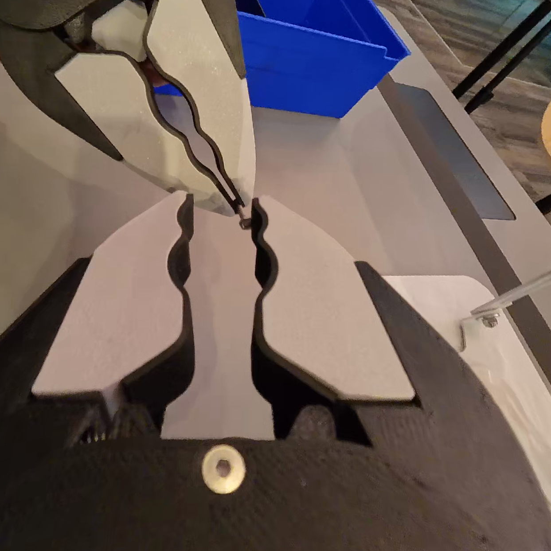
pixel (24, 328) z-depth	7.1cm.
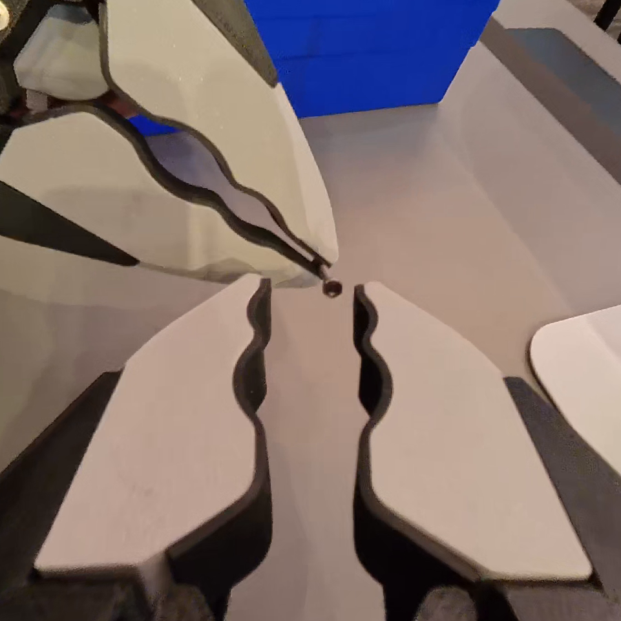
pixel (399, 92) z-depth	39.9cm.
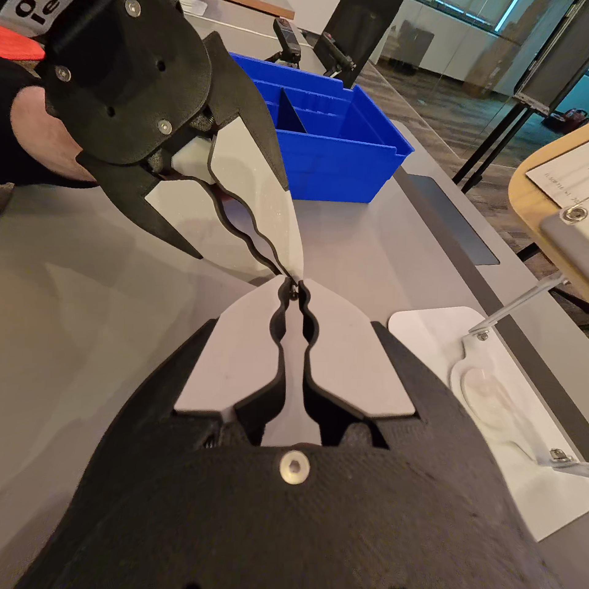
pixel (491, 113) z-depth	438.7cm.
